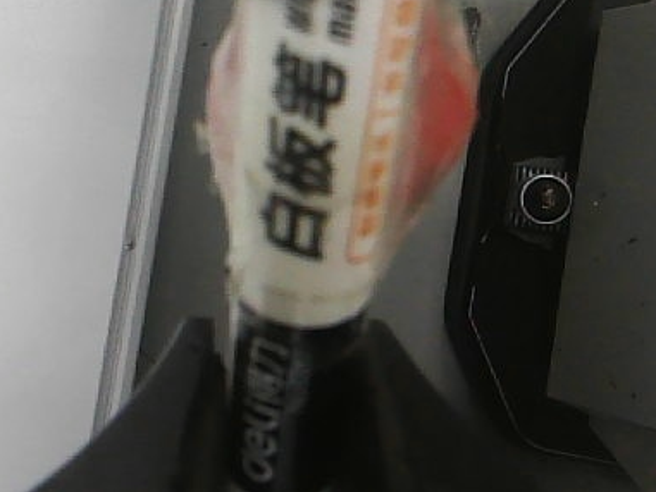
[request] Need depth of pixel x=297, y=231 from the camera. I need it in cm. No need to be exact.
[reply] 8cm.
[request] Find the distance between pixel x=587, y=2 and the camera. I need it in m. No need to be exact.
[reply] 0.89m.
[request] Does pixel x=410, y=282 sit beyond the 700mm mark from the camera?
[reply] Yes.
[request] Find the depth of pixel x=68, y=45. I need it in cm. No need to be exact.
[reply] 32cm.
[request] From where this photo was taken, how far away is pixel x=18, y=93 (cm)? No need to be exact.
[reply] 31cm.
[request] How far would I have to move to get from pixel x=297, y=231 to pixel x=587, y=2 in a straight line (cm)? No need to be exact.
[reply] 89cm.
